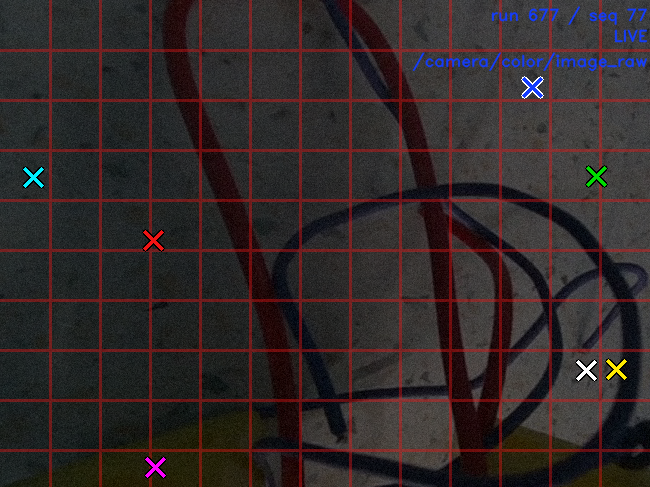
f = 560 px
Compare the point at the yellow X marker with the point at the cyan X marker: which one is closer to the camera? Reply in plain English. Comparing how far the point at the yellow X marker and the point at the cyan X marker are from the camera, the nearer is the point at the cyan X marker.
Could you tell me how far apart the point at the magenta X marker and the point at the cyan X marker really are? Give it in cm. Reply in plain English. The point at the magenta X marker and the point at the cyan X marker sit about 4.1 centimetres from each other.
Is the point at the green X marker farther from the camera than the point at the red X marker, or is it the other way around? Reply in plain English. Of the pair the point at the green X marker and the point at the red X marker, the one farther out is the point at the green X marker.
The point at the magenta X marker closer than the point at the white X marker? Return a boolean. true
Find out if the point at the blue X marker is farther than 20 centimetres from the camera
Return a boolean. false
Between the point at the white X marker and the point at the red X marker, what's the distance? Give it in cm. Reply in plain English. The straight-line distance between the point at the white X marker and the point at the red X marker is 10.9 centimetres.
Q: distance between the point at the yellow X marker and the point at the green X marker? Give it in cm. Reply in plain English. Straight-line distance, the point at the yellow X marker to the point at the green X marker: 5.2 centimetres.
